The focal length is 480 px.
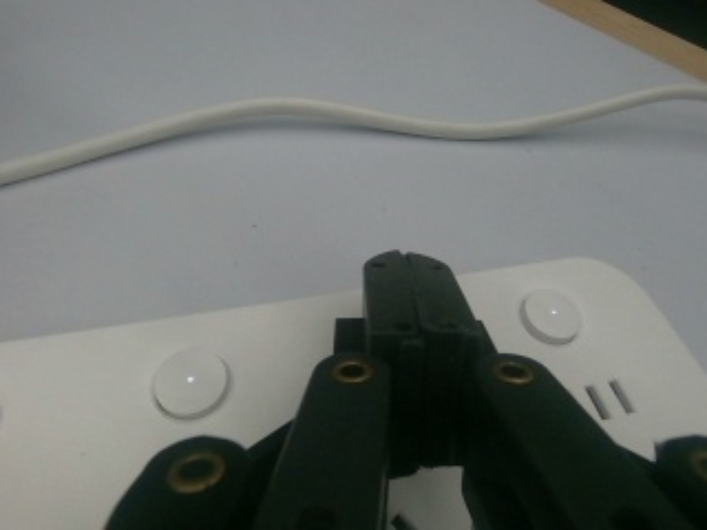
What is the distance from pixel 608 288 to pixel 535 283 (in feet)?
0.067

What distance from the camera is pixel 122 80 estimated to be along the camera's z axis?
0.672 ft

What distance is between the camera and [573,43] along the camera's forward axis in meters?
0.275

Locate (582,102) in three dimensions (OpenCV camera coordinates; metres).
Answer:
(0.113, -0.080, 0.237)

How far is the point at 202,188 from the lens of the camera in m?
0.172

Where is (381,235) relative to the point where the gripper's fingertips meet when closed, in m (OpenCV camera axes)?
(0.002, -0.017, 0.057)

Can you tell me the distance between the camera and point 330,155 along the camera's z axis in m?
0.192

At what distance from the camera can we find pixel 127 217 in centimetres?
16.0

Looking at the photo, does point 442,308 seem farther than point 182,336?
No

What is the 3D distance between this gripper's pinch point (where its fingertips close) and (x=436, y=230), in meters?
0.068

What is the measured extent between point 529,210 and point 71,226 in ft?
0.533

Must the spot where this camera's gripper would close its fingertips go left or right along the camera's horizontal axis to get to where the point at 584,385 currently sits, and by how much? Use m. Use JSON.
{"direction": "right", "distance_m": 0.045}

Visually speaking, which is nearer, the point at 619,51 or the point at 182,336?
the point at 182,336

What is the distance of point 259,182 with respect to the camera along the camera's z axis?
0.178 m

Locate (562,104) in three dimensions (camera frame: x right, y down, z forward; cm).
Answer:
(10.2, -7.8, 23.4)

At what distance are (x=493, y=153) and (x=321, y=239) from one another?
90mm

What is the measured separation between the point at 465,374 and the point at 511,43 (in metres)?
0.250

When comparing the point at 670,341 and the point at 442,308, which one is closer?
the point at 442,308

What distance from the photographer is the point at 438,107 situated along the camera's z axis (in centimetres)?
22.0

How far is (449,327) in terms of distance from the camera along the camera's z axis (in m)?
0.075

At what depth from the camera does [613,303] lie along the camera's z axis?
0.124m

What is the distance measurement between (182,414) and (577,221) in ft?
0.517

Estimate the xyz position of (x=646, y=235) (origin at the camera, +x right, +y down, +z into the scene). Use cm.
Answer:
(11.3, -1.2, 18.5)

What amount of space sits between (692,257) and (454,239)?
0.304 ft

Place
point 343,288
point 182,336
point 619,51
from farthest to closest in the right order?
point 619,51
point 343,288
point 182,336

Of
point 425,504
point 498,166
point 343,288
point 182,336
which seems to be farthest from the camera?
point 498,166

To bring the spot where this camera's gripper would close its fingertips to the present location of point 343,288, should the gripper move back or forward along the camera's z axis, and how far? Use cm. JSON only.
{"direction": "forward", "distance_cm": 4.1}
